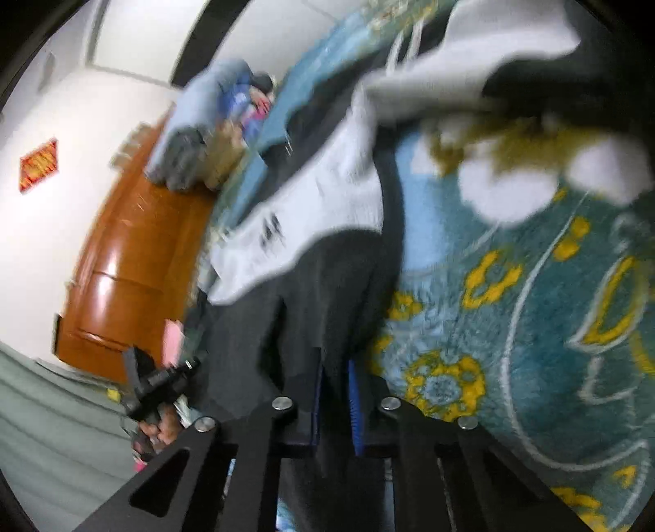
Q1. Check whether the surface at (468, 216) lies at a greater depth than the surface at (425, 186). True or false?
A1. False

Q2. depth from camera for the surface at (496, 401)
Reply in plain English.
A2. The camera's distance to the surface at (496, 401) comes out to 0.072 m.

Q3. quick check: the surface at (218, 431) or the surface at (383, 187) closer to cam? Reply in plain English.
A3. Comparing the surface at (218, 431) and the surface at (383, 187), the smaller distance from the camera belongs to the surface at (218, 431).

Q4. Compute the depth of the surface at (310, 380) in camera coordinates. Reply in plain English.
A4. The camera sees the surface at (310, 380) at a depth of 0.098 m.

